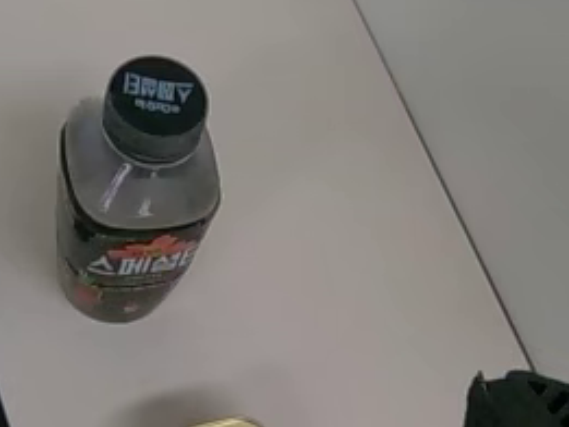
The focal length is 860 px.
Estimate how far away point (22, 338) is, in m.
0.46
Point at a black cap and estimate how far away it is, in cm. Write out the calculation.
Pixel: (155, 94)
Endpoints: (154, 57), (154, 162)
Size in the image = 162 - 57 = 105 px
Real size ≈ 4.1 cm
Distance = focal length · real size / size in the image = 860 · 4.1 / 105 = 33.6 cm
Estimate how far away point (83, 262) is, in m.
0.40
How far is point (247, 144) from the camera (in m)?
0.53
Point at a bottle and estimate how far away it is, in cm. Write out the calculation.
Pixel: (140, 186)
Endpoints: (59, 189), (219, 189)
Size in the image = 219 - 59 = 160 px
Real size ≈ 6.8 cm
Distance = focal length · real size / size in the image = 860 · 6.8 / 160 = 36.5 cm
